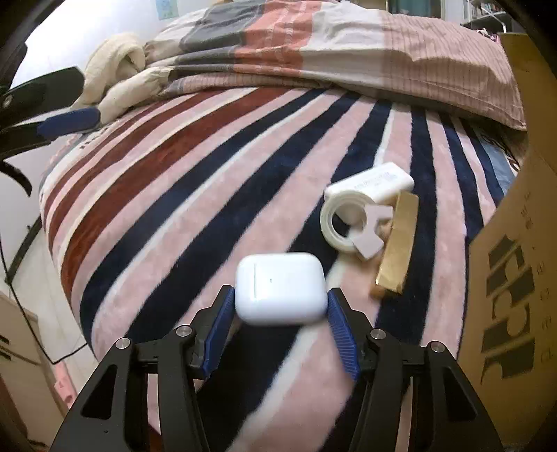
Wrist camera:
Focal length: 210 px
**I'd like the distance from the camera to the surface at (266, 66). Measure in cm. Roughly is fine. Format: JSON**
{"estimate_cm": 35}

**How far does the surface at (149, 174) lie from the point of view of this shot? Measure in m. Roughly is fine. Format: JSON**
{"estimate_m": 0.21}

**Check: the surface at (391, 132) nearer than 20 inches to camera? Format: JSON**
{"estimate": true}

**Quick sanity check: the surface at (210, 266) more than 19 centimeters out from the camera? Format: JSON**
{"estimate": false}

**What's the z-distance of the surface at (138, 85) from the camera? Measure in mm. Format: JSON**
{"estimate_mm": 371}

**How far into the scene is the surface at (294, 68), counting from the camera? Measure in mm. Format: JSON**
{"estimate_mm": 336}

